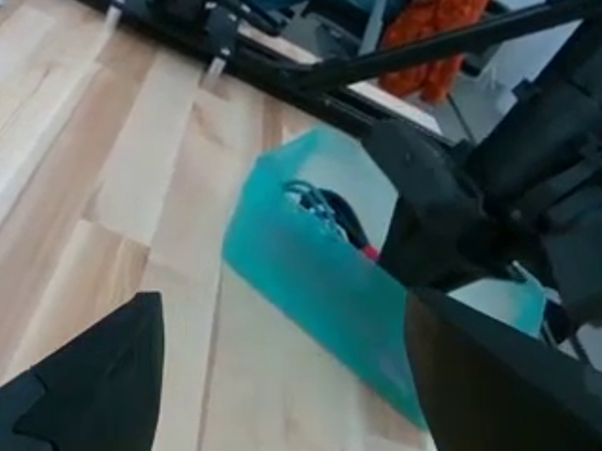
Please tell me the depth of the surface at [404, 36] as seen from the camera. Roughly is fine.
88 inches
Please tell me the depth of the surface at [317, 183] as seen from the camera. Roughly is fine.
17 inches
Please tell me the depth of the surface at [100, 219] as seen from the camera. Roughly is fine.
14 inches
